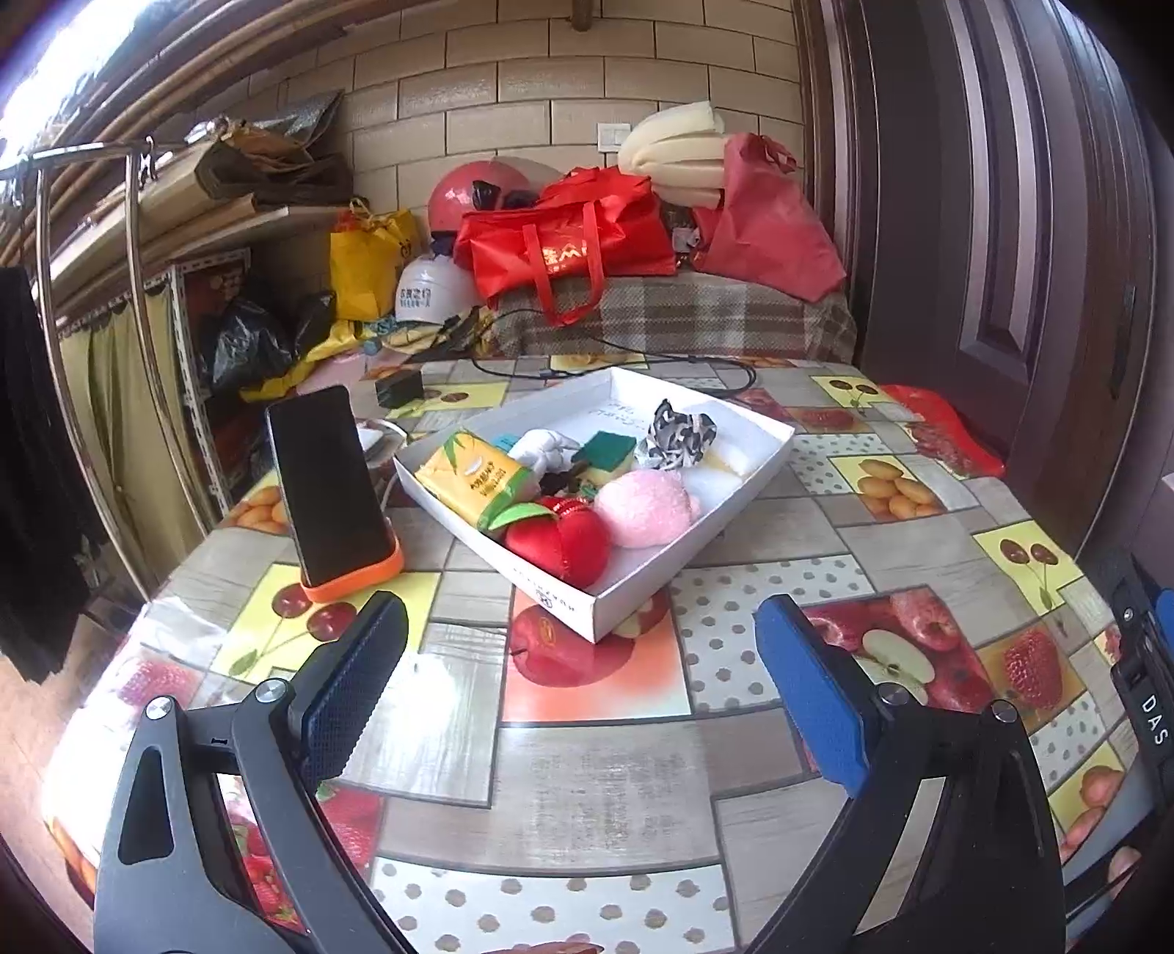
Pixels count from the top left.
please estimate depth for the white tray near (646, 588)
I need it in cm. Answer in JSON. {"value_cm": 27.3}
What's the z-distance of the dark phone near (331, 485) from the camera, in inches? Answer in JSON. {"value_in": 11.7}
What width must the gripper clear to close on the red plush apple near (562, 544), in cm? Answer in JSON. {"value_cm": 5.7}
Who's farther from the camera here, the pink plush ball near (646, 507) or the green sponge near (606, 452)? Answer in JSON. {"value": "green sponge"}
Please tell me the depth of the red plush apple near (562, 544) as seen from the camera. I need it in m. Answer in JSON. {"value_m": 0.273}
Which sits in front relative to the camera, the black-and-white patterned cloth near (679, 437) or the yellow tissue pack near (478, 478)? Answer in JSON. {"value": "yellow tissue pack"}
